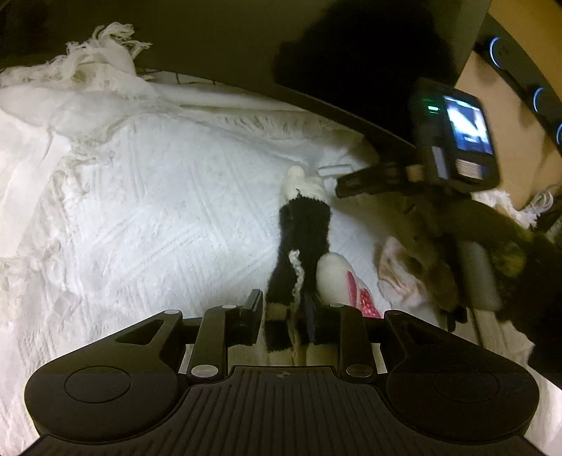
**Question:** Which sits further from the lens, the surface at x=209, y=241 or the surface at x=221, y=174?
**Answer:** The surface at x=221, y=174.

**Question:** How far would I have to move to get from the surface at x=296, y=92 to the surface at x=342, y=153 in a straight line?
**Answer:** 4.5 in.

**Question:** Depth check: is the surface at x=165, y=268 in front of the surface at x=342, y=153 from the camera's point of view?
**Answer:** Yes.

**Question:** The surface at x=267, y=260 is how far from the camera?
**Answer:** 7.7 in.

